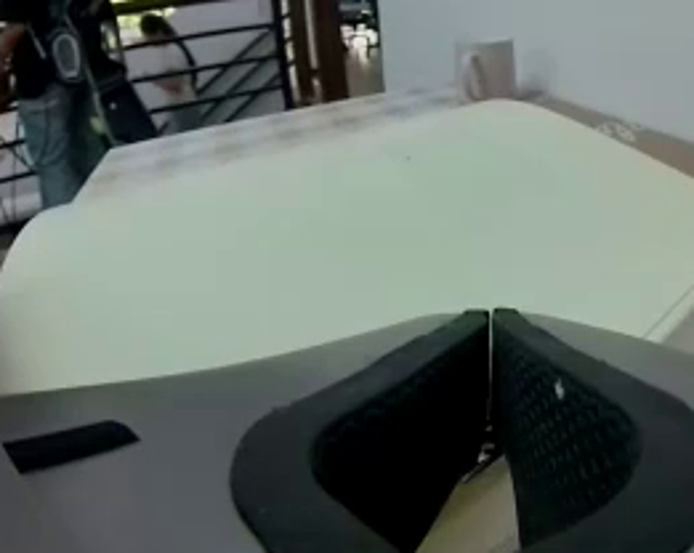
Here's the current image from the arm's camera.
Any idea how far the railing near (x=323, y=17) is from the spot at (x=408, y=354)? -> ~2050 mm
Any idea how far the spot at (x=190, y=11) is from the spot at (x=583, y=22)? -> ~2035 mm
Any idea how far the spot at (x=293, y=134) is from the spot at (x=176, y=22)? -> ~1850 mm
